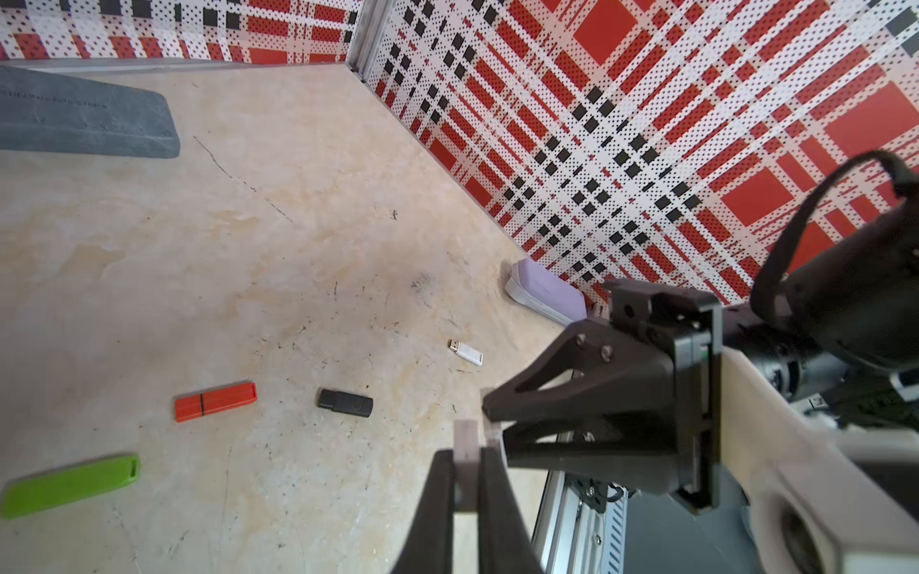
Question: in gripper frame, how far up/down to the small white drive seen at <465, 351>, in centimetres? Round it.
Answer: Go 20 cm down.

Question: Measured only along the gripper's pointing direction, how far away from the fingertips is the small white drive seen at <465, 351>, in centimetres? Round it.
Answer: Roughly 30 cm ahead of the tips.

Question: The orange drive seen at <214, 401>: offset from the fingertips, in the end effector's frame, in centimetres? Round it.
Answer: Shift 21 cm left, 12 cm down and 14 cm forward.

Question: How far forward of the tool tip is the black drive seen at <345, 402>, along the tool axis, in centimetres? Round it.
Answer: 18 cm.

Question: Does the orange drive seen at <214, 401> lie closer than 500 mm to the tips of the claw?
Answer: Yes.

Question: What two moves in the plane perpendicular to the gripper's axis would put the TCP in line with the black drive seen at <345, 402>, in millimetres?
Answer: The sideways and vertical offset from the gripper's axis to the black drive seen at <345, 402> is 122 mm left and 164 mm down.

